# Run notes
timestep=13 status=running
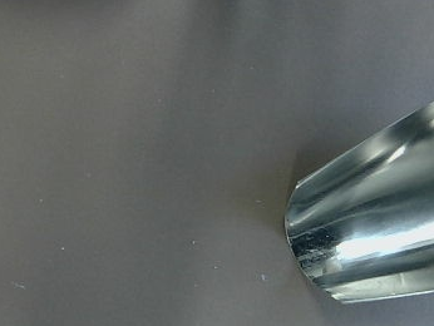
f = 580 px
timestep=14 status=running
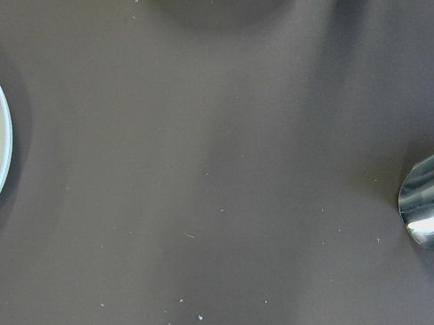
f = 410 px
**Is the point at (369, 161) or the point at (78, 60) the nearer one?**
the point at (369, 161)

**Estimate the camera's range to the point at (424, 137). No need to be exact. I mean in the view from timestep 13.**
308 mm

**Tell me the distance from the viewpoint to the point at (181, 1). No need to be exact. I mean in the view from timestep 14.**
344 mm

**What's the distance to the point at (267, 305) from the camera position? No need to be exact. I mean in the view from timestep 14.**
303 mm

